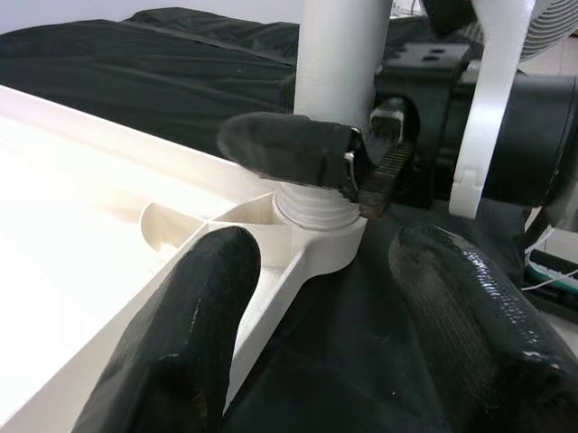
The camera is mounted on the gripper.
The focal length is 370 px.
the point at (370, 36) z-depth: 15 centimeters
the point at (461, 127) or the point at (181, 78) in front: the point at (461, 127)
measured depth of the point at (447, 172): 13 centimeters
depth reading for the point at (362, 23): 14 centimeters
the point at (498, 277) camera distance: 7 centimeters
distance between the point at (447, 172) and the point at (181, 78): 40 centimeters
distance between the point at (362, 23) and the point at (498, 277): 12 centimeters
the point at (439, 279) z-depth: 7 centimeters
